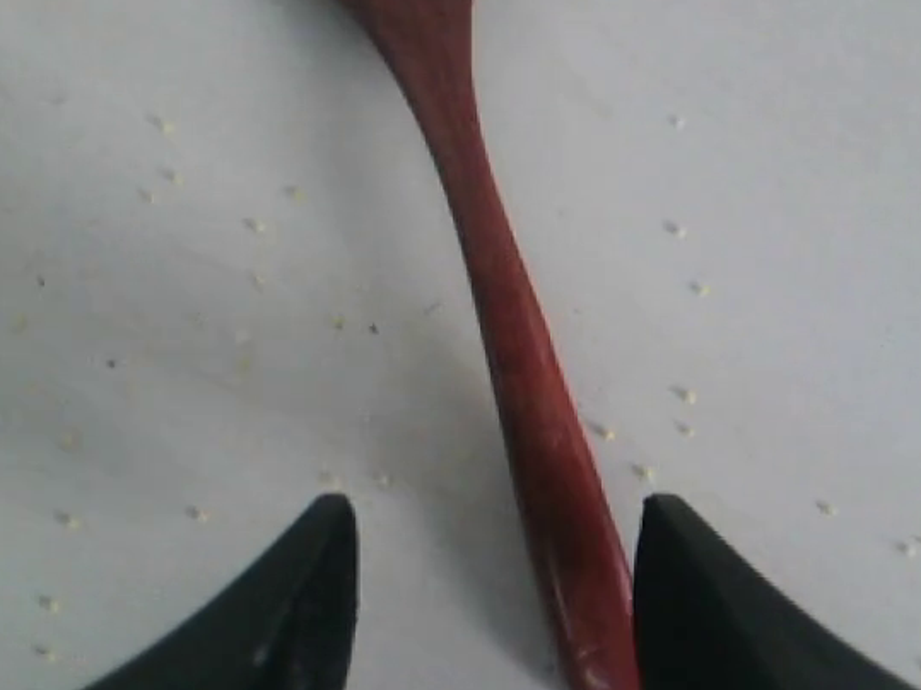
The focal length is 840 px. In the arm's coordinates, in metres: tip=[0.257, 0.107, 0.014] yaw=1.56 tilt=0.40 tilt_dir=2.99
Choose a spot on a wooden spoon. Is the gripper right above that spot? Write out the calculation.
Wooden spoon: at (412, 0)
Where the gripper would land: (490, 521)
Error right in the image ≈ -0.016 m
Error up in the image ≈ 0.091 m
Image right, in the arm's axes = (cos(yaw), sin(yaw)) = (cos(1.56), sin(1.56)) = (0.011, 1.000)
Image up, in the arm's axes = (-sin(yaw), cos(yaw)) = (-1.000, 0.011)
Move = error right * image right + error up * image up = -0.016 * (0.011, 1.000) + 0.091 * (-1.000, 0.011) = (-0.091, -0.015) m
New position = tip + move = (0.257, 0.107) + (-0.091, -0.015) = (0.166, 0.092) m
Distance to move = sqrt((-0.091)^2 + (-0.015)^2) = 0.092 m
Lined up (within 0.02 m)? 0.092 >= 0.02, so no
